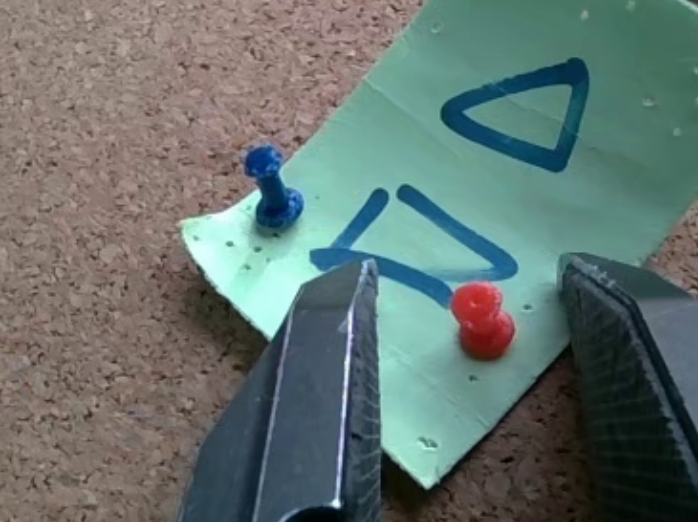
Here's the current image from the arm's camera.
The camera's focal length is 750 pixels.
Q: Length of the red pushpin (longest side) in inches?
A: 0.4 in.
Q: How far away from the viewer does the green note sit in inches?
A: 4.3 in.
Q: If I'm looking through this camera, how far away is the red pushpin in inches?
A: 3.9 in.
